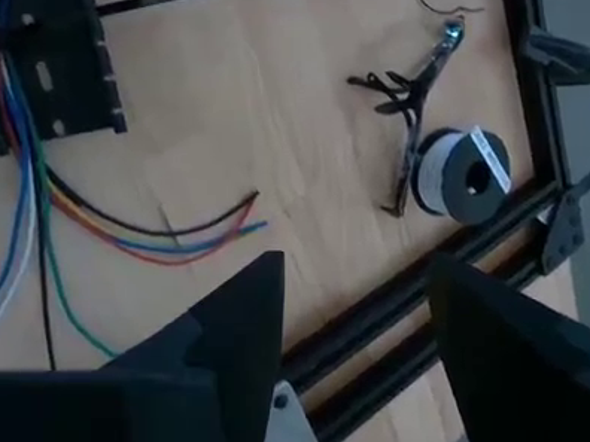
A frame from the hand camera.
Which image direction, left or right, takes a centred tool away from the small cutter at <423, 79>? Return JSON. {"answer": "left"}
Sweeping right in the camera image, does the gripper travel toward or away from the small cutter at <423, 79>? Return JSON. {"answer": "toward"}
